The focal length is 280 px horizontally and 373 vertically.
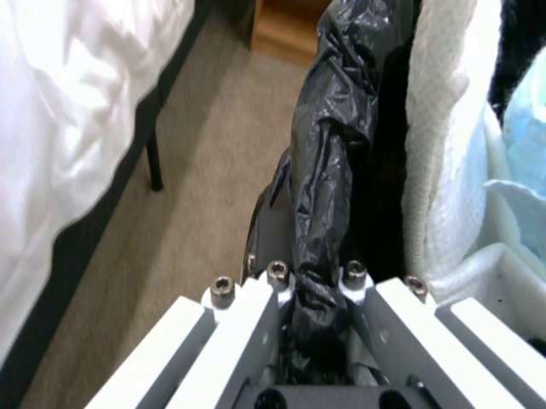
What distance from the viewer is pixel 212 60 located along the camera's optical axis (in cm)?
98.1

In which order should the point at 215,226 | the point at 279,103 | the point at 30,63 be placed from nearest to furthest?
1. the point at 30,63
2. the point at 215,226
3. the point at 279,103

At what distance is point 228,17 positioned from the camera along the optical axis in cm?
114.3

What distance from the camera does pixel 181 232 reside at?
644 mm

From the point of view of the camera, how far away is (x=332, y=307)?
8.9 centimetres

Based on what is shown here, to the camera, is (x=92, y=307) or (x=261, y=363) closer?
(x=261, y=363)

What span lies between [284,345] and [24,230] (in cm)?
20.8

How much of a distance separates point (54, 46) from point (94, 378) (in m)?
0.45

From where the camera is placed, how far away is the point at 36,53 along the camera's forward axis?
179 millimetres

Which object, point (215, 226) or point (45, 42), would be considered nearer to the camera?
point (45, 42)

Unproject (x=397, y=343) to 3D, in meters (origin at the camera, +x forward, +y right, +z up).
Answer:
(0.073, 0.034, -0.028)

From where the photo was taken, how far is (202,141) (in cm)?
79.1

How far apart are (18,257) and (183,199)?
1.612 feet

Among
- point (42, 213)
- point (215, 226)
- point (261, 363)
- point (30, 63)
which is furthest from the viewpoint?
point (215, 226)

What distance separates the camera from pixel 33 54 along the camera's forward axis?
0.583 feet

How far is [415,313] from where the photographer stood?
0.237ft

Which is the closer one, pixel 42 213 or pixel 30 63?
pixel 30 63

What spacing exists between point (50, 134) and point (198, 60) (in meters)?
0.83

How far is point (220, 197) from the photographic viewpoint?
0.72 meters

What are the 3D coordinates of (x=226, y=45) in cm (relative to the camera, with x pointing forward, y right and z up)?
(104.6, -16.2, 44.9)

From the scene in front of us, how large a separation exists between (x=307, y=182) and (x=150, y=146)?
23.03 inches

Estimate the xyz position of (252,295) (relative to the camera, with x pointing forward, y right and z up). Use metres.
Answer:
(0.084, -0.005, -0.021)

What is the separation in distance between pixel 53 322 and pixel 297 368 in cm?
34.3
